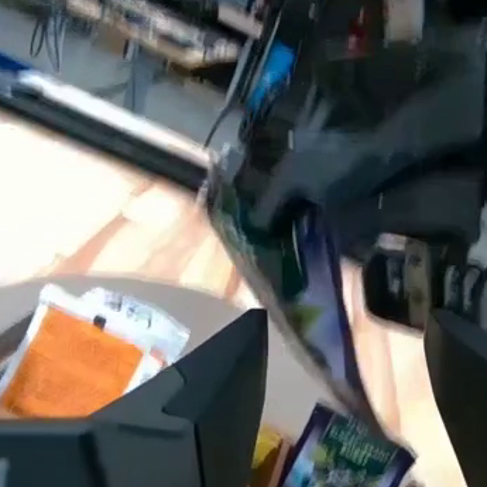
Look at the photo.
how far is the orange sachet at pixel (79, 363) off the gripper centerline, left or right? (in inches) Looks like 4.9 in to the left.
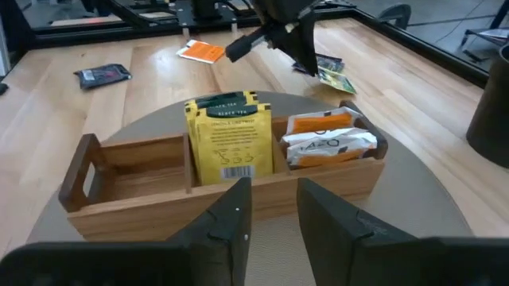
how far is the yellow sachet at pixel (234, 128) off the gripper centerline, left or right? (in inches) Looks like 1.0 in to the left.
